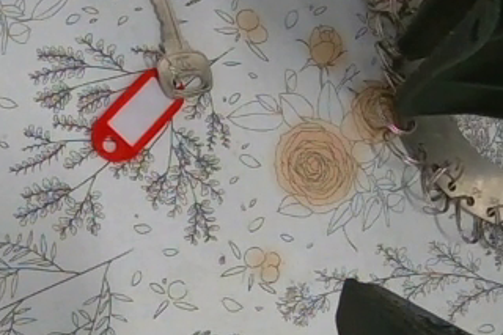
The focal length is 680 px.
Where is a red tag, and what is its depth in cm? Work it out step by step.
Position in the image: (142, 110)
Edges: (99, 154), (163, 91)
Size in the image = √((163 - 99)² + (154 - 91)²) = 90 px
True size ≈ 3.9 cm
Depth = focal length × true size / size in the image = 680 × 3.9 / 90 = 29.5 cm
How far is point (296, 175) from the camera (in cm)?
30.0
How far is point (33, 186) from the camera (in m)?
0.276
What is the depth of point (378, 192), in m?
0.307
